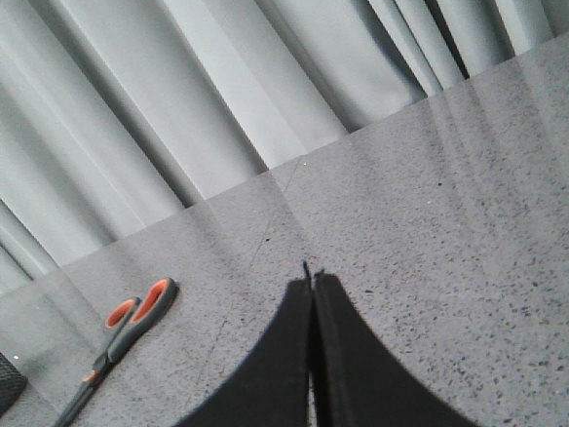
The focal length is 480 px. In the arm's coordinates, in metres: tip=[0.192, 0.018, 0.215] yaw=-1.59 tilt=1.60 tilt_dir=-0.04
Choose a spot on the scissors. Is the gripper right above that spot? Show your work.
Scissors: pixel (132, 317)
Where the gripper would land: below the image
Error right in the image ≈ -0.234 m
Error up in the image ≈ 0.279 m
Image right, in the arm's axes = (cos(yaw), sin(yaw)) = (cos(-1.59), sin(-1.59)) = (-0.019, -1.000)
Image up, in the arm's axes = (-sin(yaw), cos(yaw)) = (1.000, -0.019)
Move = error right × image right + error up × image up = -0.234 × (-0.019, -1.000) + 0.279 × (1.000, -0.019) = (0.283, 0.229) m
New position = tip + move = (0.192, 0.018) + (0.283, 0.229) = (0.475, 0.247) m
Length of the move = √(0.283² + 0.229²) = 0.364 m
Lined up (within 0.02 m)? 0.364 ≥ 0.02, so no
